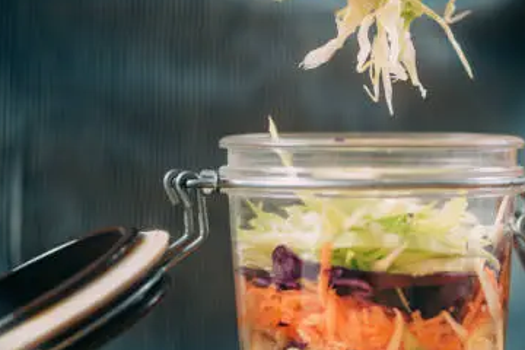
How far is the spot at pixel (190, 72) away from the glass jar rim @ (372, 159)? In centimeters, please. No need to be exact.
23

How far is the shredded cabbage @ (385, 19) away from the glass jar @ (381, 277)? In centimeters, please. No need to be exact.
11

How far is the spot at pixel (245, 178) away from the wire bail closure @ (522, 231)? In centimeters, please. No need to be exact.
9

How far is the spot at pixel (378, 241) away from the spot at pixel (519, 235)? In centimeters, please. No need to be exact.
6

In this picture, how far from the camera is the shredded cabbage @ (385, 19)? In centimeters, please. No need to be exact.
65

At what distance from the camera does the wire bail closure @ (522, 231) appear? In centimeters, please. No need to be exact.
62

